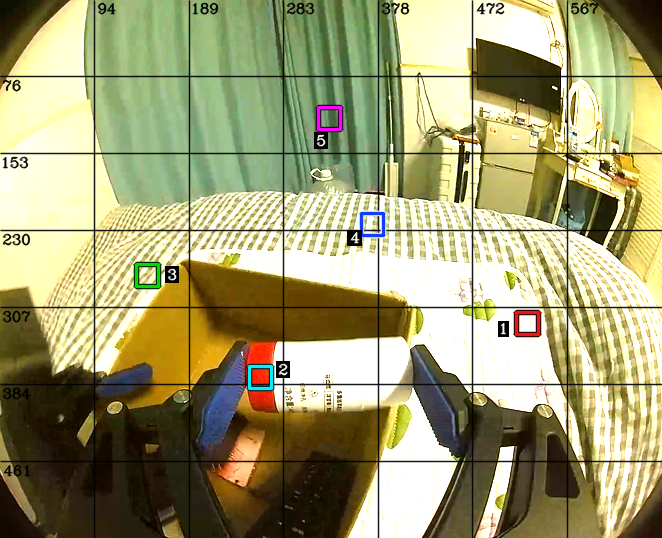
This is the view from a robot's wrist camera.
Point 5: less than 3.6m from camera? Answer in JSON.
{"estimate": true}
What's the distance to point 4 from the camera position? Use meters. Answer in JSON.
{"estimate_m": 0.40}
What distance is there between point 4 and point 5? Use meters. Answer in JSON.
{"estimate_m": 1.85}
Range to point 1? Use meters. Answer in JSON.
{"estimate_m": 0.23}
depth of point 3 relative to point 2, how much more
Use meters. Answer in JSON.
{"estimate_m": 0.25}
